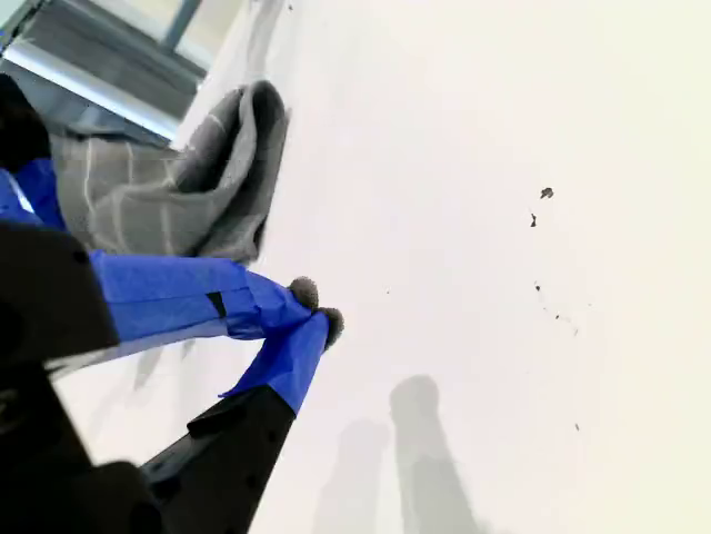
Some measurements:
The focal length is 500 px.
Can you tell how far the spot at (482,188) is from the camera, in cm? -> 15.8 cm
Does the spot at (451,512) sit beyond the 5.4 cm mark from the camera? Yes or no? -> yes
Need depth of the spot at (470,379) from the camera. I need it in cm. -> 13.6 cm
